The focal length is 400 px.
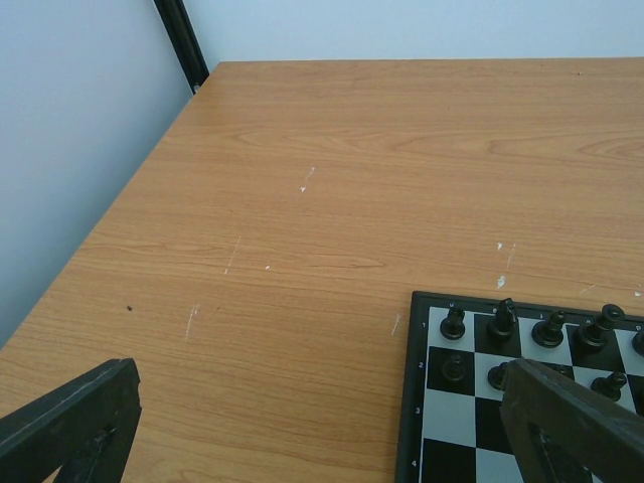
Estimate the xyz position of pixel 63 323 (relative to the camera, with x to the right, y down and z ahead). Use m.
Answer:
(-0.235, 0.074, 0.360)

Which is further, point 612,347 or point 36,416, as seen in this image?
point 612,347

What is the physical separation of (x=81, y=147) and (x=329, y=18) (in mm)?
378

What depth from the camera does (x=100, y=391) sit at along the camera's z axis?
79 millimetres

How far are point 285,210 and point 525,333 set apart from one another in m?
0.247

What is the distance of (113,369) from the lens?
85mm

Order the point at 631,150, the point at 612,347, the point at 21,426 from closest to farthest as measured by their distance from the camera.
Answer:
the point at 21,426, the point at 612,347, the point at 631,150

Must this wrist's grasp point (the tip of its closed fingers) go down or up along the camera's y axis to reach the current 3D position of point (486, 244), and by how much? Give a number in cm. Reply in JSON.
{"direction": "up", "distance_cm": 3.4}

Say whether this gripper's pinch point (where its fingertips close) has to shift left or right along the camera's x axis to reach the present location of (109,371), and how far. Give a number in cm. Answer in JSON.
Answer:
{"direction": "left", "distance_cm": 4.6}

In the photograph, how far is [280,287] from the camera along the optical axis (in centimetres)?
35.4

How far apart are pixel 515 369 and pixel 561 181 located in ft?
1.221

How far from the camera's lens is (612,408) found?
2.63 inches

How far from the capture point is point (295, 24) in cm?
57.7

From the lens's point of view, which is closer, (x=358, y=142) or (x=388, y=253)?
(x=388, y=253)

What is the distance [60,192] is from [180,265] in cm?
19.9

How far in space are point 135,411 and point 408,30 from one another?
592 mm

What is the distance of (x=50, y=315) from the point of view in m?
0.368

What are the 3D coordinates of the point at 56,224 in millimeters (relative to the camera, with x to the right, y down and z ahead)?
(-306, -22, 457)

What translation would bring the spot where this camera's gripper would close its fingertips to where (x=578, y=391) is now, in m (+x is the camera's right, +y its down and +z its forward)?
(0.048, -0.007, -0.023)

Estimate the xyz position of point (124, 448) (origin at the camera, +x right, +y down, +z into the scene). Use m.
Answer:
(-0.044, 0.046, 0.088)

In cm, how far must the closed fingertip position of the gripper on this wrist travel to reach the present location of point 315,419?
20.4

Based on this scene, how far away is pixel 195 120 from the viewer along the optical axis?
21.62 inches

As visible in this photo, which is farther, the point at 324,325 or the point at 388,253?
the point at 388,253

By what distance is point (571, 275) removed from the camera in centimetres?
32.4

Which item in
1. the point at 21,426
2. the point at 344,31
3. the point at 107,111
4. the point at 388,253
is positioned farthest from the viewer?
the point at 344,31

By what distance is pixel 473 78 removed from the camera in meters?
0.525

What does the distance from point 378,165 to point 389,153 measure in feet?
0.078
